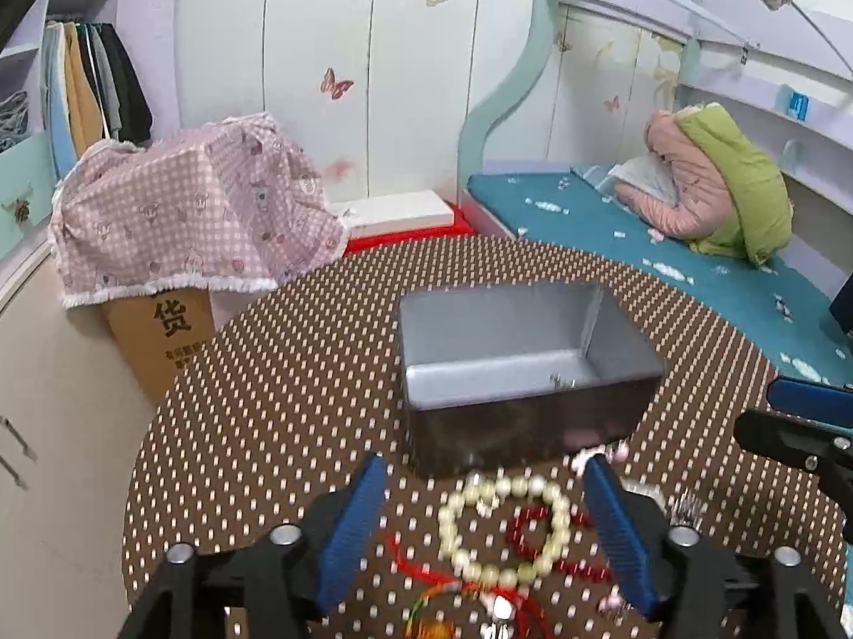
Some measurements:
[request] Measure the width of the box near (x=538, y=371) from the image. (in m)
[reply] I'd put it at 0.113 metres.
[request] please estimate depth for the box near (x=538, y=371)
(in m)
[reply] About 0.281 metres.
